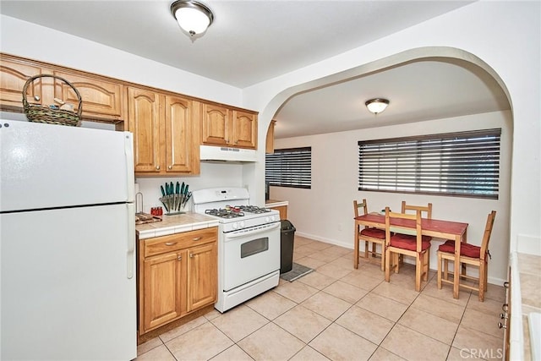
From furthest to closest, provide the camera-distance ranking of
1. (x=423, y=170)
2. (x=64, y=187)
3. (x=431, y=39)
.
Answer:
(x=423, y=170) → (x=431, y=39) → (x=64, y=187)

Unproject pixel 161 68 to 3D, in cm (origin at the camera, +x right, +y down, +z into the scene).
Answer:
(-116, -119, 262)

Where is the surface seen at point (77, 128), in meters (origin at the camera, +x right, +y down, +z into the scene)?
(-1.21, -0.32, 1.54)

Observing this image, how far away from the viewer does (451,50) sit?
1714mm

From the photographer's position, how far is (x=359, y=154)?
476 centimetres

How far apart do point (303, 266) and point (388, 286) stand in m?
1.19

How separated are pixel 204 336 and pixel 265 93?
2623mm

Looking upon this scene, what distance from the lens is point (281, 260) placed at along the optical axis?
11.2 ft

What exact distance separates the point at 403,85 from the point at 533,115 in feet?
4.64

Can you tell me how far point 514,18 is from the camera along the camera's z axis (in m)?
1.46

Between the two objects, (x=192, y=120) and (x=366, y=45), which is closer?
(x=366, y=45)

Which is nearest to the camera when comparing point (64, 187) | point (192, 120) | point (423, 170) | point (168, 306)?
point (64, 187)

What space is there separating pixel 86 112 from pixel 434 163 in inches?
177

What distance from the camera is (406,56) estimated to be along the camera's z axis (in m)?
1.93

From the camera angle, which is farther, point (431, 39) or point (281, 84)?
point (281, 84)

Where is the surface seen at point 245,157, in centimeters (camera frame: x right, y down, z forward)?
(-30, -28, 299)

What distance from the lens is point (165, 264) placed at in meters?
2.09

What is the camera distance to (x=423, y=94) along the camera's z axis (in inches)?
111

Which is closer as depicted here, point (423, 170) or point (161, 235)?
point (161, 235)

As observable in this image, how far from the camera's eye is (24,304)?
4.56 feet

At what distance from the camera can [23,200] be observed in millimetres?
1373

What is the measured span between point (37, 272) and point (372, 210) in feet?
15.0

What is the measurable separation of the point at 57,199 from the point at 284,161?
16.7ft
